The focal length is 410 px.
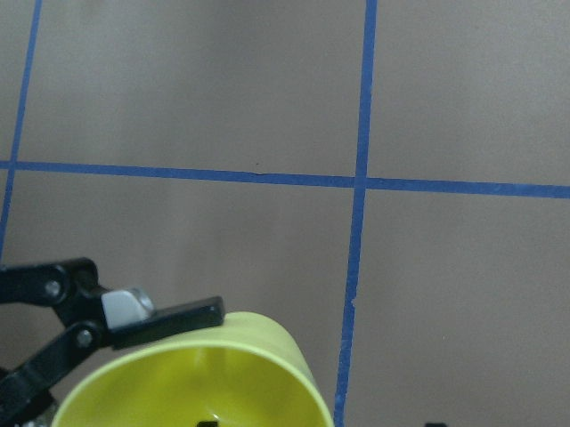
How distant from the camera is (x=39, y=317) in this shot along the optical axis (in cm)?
44.0

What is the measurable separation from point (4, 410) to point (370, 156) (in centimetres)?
30.2

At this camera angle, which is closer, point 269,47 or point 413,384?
point 413,384

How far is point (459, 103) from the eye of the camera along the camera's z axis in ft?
1.136

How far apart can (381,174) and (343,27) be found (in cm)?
14.4

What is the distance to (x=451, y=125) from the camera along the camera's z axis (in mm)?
346

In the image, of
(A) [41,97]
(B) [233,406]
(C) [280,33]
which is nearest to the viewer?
(B) [233,406]

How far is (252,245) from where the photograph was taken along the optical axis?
1.255ft

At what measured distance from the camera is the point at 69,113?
0.458m

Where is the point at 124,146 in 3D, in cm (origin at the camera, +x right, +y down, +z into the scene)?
(-16.9, -6.9, 43.3)

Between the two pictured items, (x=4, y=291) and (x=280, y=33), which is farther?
(x=280, y=33)

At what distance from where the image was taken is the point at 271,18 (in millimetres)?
402

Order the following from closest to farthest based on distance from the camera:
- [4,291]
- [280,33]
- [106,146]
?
1. [4,291]
2. [280,33]
3. [106,146]

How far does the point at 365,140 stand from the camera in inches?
14.33

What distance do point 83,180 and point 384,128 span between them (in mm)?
318

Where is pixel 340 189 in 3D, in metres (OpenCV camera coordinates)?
(0.049, -0.020, 0.365)

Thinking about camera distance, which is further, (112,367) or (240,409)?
(240,409)

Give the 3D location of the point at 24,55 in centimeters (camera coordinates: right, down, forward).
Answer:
(-30.9, -18.6, 48.5)

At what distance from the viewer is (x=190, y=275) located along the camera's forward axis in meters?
0.397

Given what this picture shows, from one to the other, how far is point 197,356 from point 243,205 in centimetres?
21.4

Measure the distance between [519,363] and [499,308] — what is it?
43mm

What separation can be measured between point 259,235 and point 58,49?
329 mm

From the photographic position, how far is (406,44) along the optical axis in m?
0.363
